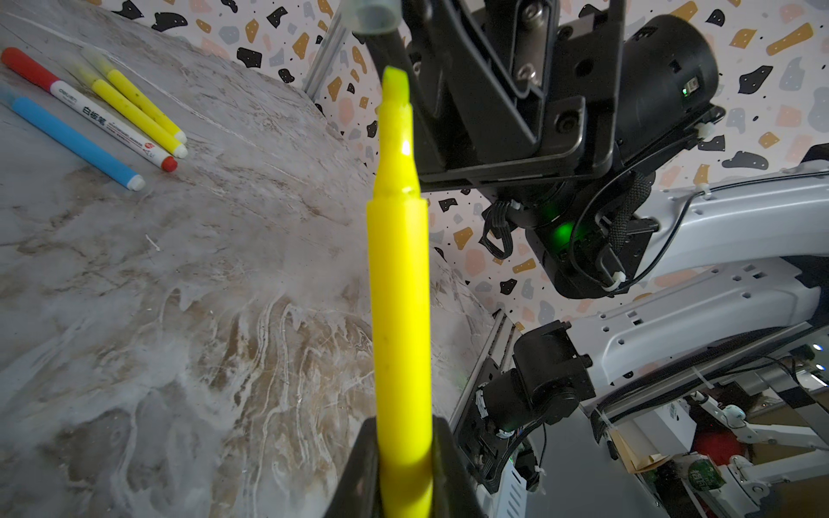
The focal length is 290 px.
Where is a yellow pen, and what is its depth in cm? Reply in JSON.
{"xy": [395, 211], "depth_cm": 6.9}
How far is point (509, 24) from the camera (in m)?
0.105
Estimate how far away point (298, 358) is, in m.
0.276
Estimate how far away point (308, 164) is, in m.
0.517
